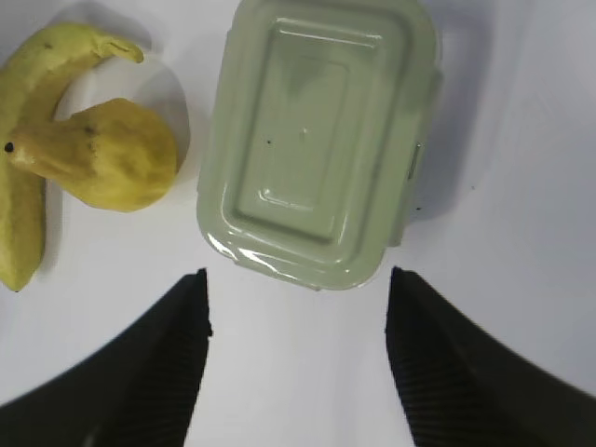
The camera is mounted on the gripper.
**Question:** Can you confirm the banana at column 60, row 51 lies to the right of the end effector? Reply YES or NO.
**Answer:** NO

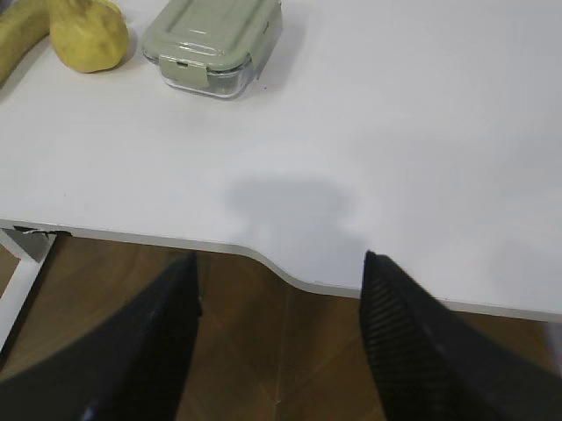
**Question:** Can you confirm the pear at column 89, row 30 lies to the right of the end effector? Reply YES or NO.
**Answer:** NO

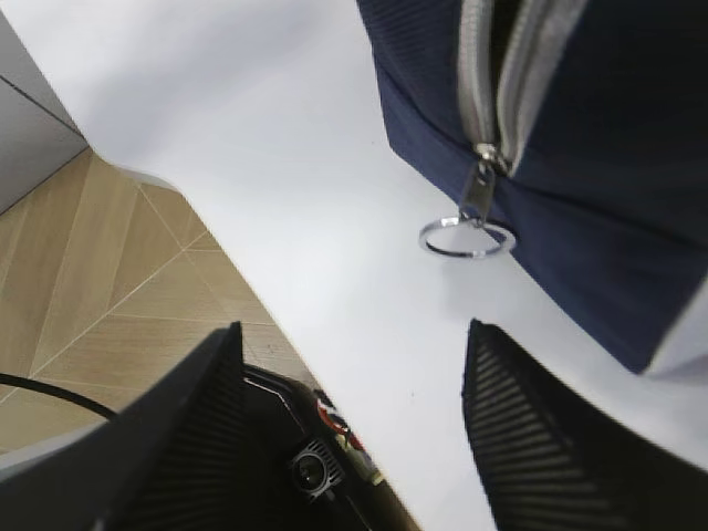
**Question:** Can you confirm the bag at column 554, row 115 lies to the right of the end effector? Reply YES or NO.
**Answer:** YES

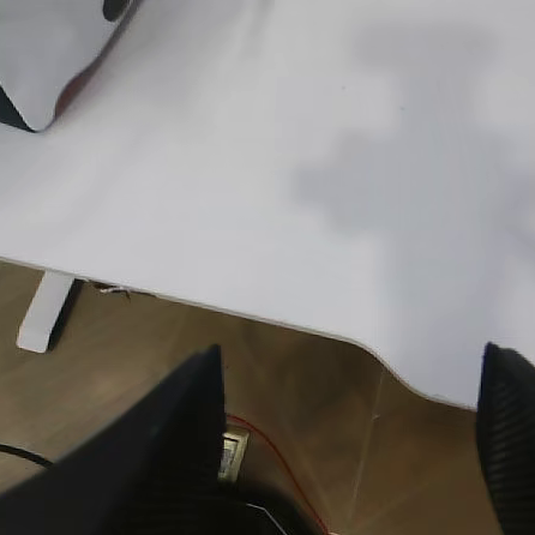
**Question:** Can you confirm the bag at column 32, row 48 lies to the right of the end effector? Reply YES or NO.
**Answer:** NO

